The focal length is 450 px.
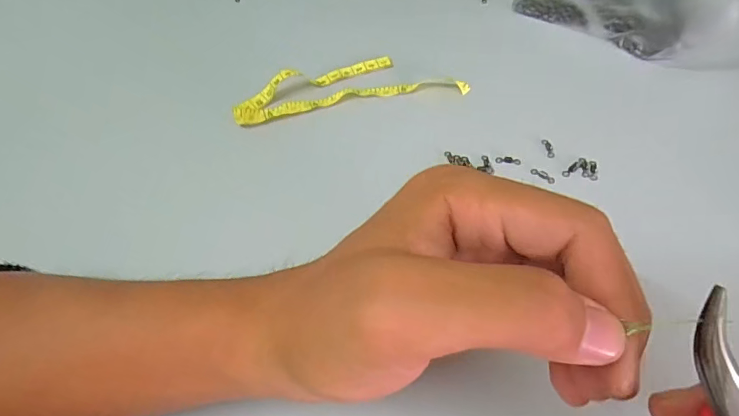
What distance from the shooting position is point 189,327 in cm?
15.3

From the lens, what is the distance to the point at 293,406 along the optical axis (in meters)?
0.205

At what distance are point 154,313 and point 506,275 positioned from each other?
0.121 metres

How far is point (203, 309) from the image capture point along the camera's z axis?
0.154 meters

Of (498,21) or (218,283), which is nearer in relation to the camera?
(218,283)

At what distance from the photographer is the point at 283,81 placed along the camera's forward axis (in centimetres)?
31.5

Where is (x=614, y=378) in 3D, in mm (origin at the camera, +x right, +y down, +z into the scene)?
(67, 47, 123)

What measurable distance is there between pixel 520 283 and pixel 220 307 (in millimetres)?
100

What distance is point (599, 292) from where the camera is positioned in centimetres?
12.7

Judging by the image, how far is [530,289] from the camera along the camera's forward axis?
107mm

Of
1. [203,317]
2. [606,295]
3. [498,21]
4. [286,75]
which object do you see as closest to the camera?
[606,295]

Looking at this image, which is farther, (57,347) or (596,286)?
(57,347)

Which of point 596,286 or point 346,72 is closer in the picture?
point 596,286

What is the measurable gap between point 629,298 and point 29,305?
197 millimetres

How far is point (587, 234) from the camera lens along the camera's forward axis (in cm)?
12.9

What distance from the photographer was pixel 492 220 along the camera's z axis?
0.461ft

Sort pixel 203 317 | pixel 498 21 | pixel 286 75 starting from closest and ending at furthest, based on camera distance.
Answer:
pixel 203 317, pixel 286 75, pixel 498 21

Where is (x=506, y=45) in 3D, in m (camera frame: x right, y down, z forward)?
(0.172, -0.204, 0.567)

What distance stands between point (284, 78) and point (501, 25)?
0.356 m

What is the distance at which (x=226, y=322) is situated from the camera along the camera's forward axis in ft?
0.497

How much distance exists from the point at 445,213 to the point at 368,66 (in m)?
0.226

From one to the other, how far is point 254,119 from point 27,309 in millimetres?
179

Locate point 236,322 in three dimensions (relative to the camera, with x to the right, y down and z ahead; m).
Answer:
(-0.044, 0.038, 0.151)
